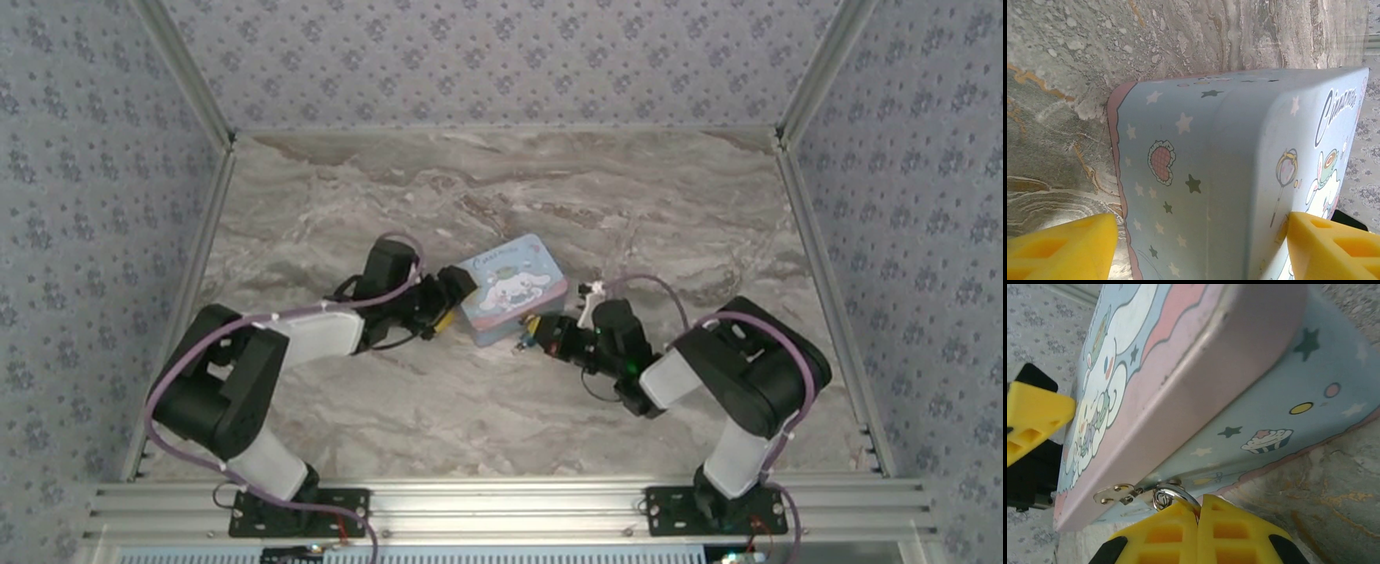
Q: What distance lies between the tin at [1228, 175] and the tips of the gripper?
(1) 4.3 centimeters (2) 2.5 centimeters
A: (1)
